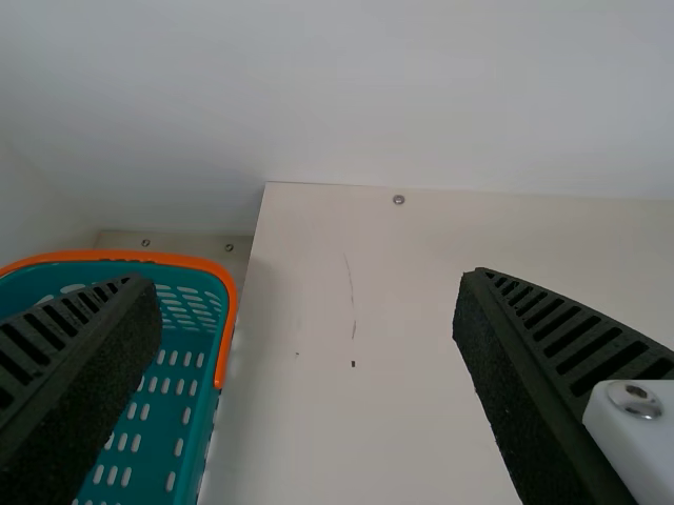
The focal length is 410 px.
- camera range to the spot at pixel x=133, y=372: 10cm
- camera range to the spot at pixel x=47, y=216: 57cm
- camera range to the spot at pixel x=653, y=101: 38cm
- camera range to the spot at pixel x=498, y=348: 9cm
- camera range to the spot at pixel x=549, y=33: 33cm
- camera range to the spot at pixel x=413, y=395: 40cm
